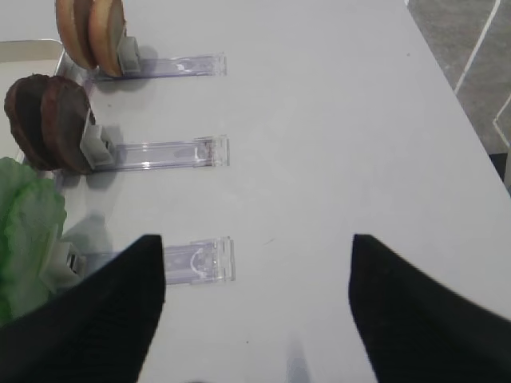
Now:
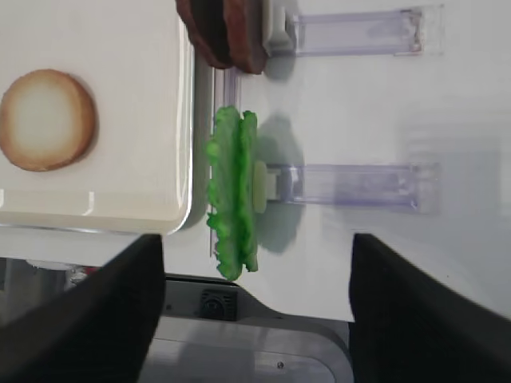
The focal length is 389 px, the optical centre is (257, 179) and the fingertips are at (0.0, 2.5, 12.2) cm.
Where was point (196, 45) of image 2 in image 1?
[17, 136]
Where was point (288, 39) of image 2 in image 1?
[108, 153]
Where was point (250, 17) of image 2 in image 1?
[64, 114]
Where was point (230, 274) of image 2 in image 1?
out of view
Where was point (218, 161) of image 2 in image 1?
out of view
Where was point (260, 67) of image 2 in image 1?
[76, 164]
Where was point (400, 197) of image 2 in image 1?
[201, 273]
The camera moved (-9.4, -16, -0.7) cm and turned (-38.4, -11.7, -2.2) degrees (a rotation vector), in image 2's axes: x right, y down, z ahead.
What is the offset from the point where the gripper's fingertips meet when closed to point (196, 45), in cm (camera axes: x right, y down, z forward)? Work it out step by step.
Match in image 1: (17, 136)
Lens distortion: small
Corrected for the turn = (17, 136) rotated by (38.4, 11.7, 2.2) degrees = (60, -189)
Parallax in y = -189 − 45 = -234 px
Pixels from centre = -189 − 179 = -368 px
Depth = (focal length × move down − pixels from centre × move ahead) ÷ parallax = (389 × (-16) − (-368) × (-0.7)) ÷ (-234) = (-6224 − 257.6) ÷ (-234) = -6481.6 ÷ (-234) = 27.7 cm
Right of the camera = (x − centre x) × depth ÷ focal length = (196 − 257) × 27.7 ÷ 389 = -4.3 cm
Down from the camera = (y − centre y) × depth ÷ focal length = (45 − 179) × 27.7 ÷ 389 = -9.5 cm
Offset = (right, down, depth) − fingertips = (-4.3, -9.5, 27.7) − (0.0, 2.5, 12.2) = (-4.3, -12.0, 15.5) cm
Would the fingertips close on that exact spot? no
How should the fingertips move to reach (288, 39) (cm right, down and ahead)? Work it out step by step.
Match in image 1: (108, 153)
Lens distortion: small
Corrected for the turn = (108, 153) rotated by (38.4, 11.7, 2.2) degrees = (170, -167)
Parallax in y = -167 − 39 = -206 px
Pixels from centre = -167 − 179 = -346 px
Depth = (focal length × move down − pixels from centre × move ahead) ÷ parallax = (389 × (-16) − (-346) × (-0.7)) ÷ (-206) = (-6224 − 242.2) ÷ (-206) = -6466.2 ÷ (-206) = 31.4 cm
Right of the camera = (x − centre x) × depth ÷ focal length = (288 − 257) × 31.4 ÷ 389 = 2.5 cm
Down from the camera = (y − centre y) × depth ÷ focal length = (39 − 179) × 31.4 ÷ 389 = -11.3 cm
Offset = (right, down, depth) − fingertips = (2.5, -11.3, 31.4) − (0.0, 2.5, 12.2) = (2.5, -13.8, 19.2) cm
Would the fingertips close on that exact spot? no
